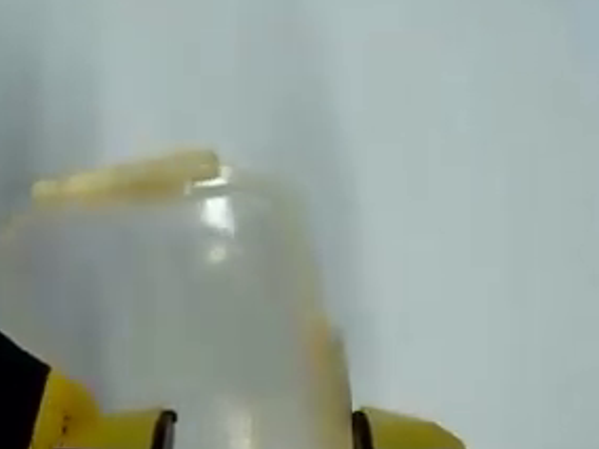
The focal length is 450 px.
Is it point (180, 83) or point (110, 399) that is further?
point (180, 83)

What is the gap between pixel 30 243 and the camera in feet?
0.62

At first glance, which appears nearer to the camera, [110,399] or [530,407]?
[110,399]

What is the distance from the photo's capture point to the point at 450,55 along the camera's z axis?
0.22 metres

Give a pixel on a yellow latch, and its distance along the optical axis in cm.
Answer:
(125, 176), 19.7 cm

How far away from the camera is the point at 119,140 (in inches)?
7.83

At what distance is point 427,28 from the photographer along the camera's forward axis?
0.734ft

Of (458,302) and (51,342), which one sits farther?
(458,302)

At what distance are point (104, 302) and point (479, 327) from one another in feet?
0.60

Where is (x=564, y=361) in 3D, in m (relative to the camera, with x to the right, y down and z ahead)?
(0.151, 0.076, 0.212)

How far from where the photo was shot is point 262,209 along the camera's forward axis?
0.20 metres

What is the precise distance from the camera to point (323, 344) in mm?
199

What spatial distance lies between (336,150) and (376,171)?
0.071ft

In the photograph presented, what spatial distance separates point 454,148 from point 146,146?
6.00 inches

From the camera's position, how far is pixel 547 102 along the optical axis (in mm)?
228

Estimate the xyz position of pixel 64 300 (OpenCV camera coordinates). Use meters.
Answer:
(-0.110, 0.037, 0.187)

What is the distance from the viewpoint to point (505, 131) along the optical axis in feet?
0.73

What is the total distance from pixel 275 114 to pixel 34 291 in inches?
5.73
